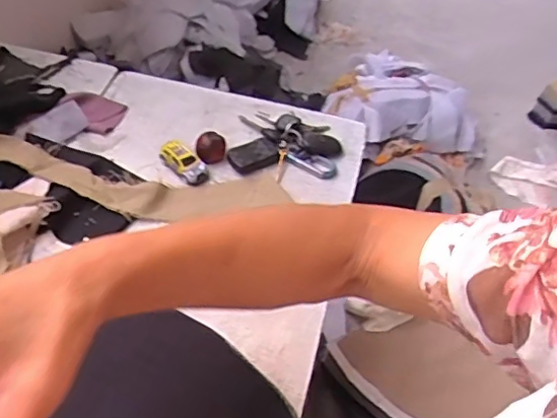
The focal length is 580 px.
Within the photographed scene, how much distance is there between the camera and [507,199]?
1.226m

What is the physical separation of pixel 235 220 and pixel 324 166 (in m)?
0.359

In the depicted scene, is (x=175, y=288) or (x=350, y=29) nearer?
(x=175, y=288)

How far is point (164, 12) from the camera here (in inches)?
50.89

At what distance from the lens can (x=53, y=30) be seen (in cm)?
130.9

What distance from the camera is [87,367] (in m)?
0.376

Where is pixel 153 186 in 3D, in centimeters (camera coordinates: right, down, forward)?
(-13.4, -2.5, 61.5)

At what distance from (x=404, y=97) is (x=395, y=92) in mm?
24

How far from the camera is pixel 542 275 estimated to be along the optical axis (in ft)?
0.915

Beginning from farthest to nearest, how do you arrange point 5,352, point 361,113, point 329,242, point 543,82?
point 543,82, point 361,113, point 329,242, point 5,352

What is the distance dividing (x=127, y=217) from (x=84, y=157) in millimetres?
106

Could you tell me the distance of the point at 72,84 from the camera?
29.26 inches

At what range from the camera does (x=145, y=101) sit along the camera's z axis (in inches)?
28.84

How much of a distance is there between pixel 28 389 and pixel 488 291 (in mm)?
219

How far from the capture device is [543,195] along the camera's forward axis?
4.058 ft

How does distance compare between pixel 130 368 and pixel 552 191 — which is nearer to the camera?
pixel 130 368

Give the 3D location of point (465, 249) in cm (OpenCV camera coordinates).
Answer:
(9.9, 2.1, 31.5)

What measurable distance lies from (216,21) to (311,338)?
97.7 cm

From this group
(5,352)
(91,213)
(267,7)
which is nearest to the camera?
(5,352)

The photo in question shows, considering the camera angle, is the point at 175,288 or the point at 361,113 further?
the point at 361,113

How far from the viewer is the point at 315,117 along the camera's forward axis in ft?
2.341

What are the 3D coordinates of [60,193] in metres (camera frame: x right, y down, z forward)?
(-0.227, -0.016, 0.590)

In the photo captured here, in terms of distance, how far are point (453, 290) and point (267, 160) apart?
369 millimetres
